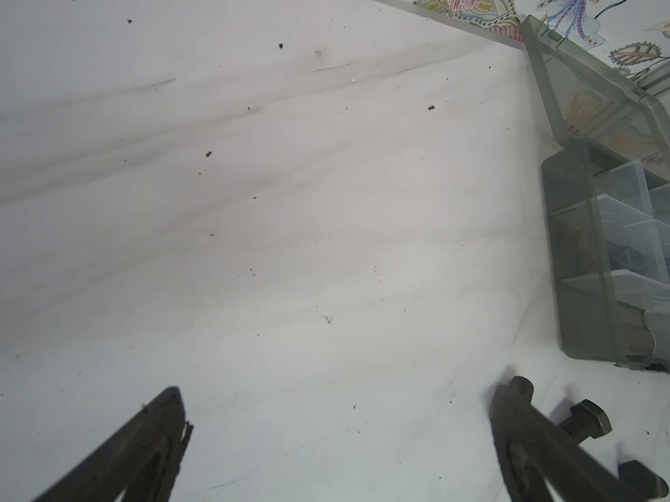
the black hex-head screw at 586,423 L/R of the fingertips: right
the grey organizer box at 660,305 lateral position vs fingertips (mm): 323 to the right
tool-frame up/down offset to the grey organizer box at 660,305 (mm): 119 down
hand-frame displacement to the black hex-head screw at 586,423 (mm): 192 to the right, then 148 down, then 89 forward
